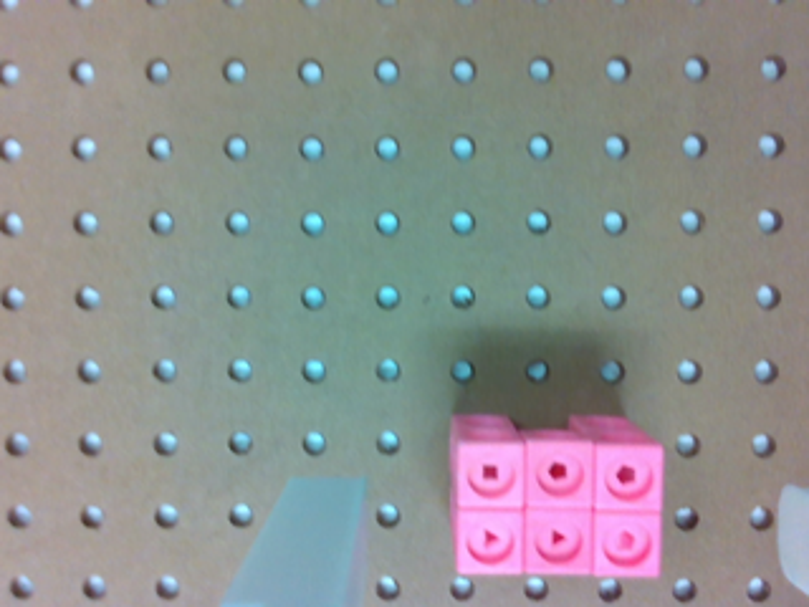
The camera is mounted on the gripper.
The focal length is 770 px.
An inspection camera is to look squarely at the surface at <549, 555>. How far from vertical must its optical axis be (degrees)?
2
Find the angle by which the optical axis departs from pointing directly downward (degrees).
3
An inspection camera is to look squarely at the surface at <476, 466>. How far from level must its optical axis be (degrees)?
79
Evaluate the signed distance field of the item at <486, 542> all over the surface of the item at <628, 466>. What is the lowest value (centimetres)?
2
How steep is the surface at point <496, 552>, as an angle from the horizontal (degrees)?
9
